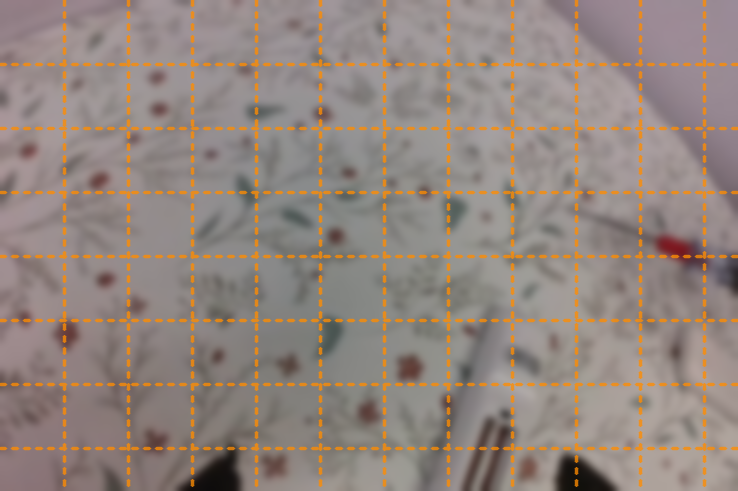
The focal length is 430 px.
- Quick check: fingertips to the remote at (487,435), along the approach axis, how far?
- 0.093m
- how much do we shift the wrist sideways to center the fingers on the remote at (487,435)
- 0.048m right
